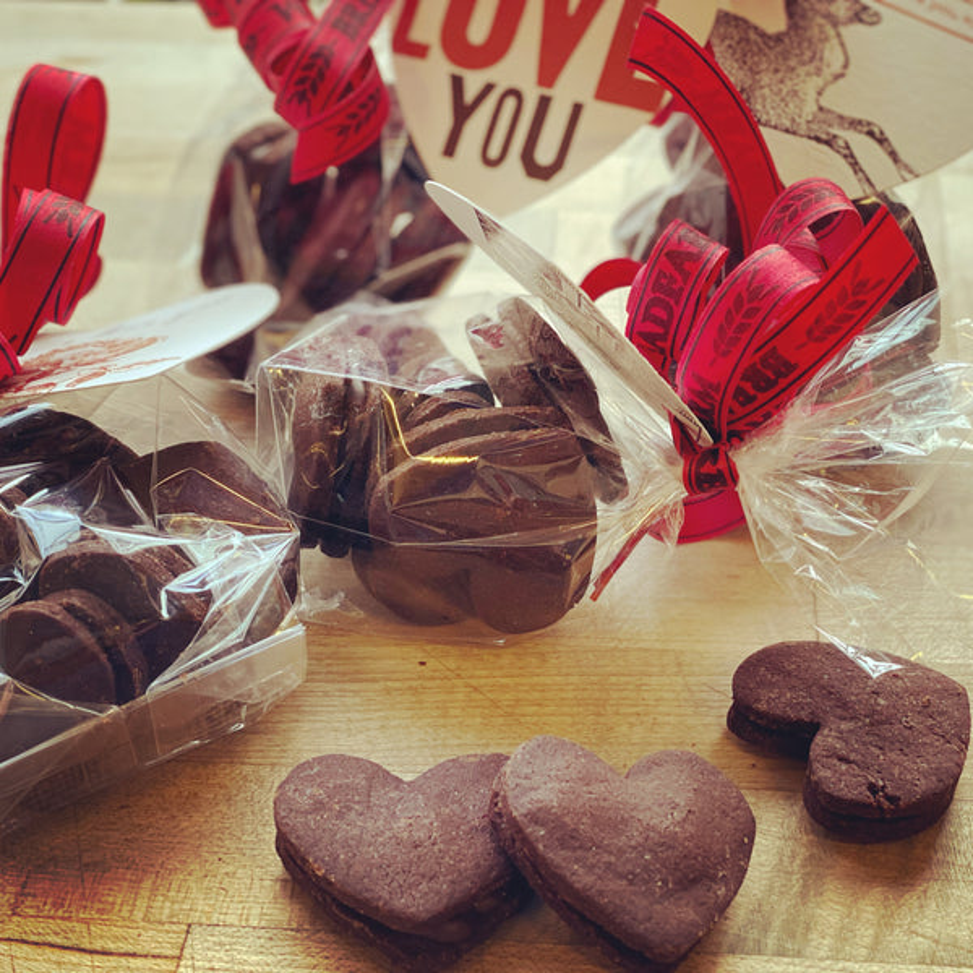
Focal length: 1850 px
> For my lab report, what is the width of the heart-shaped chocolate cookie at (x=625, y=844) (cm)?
4.7
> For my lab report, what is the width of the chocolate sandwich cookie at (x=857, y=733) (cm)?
4.8
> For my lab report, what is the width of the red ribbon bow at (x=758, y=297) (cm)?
6.6
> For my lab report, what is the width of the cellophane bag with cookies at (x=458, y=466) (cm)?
7.2
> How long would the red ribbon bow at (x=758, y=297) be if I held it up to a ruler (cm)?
10.2
